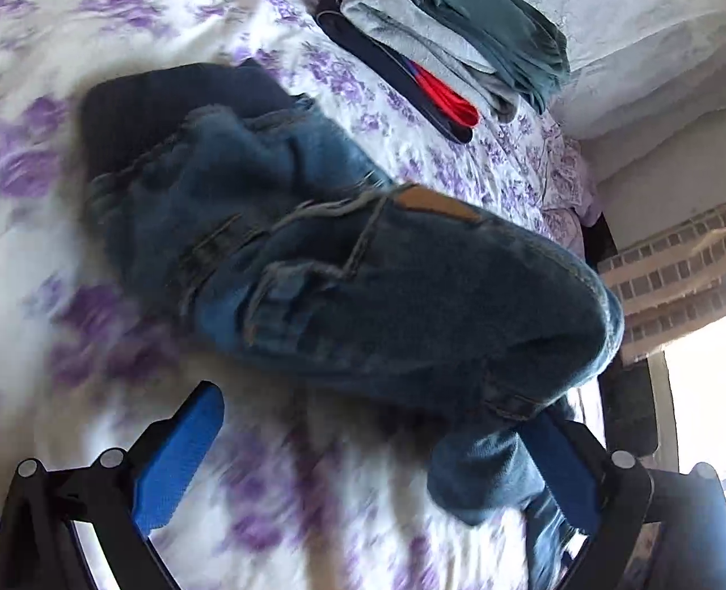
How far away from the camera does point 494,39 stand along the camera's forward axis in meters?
0.277

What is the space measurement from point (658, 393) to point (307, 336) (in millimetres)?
1034

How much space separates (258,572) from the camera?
0.312ft

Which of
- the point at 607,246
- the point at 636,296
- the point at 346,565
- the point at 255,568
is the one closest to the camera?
the point at 255,568

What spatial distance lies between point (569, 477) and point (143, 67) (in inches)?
8.62

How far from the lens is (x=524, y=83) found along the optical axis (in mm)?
311

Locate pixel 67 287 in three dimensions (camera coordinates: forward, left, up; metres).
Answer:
(0.083, 0.096, 0.002)

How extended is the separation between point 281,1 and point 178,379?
296mm

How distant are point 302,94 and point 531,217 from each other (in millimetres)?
552

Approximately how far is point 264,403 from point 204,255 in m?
0.063

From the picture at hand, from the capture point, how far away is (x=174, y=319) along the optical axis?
0.112 metres

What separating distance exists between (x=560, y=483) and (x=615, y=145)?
3.377 feet

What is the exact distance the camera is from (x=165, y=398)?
100 mm

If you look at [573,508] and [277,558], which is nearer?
[573,508]

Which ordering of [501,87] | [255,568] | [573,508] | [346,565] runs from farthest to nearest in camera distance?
[501,87] > [346,565] > [255,568] > [573,508]

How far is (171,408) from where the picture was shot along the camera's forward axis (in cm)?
10.0

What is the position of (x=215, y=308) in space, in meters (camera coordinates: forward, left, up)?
(0.093, 0.042, -0.004)

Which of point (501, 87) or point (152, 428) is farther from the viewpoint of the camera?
point (501, 87)

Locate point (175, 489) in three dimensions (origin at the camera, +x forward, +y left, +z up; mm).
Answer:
(71, 49, -51)

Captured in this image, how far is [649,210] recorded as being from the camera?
0.744 metres

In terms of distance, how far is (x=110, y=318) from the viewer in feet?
0.306

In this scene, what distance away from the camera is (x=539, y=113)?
338 millimetres
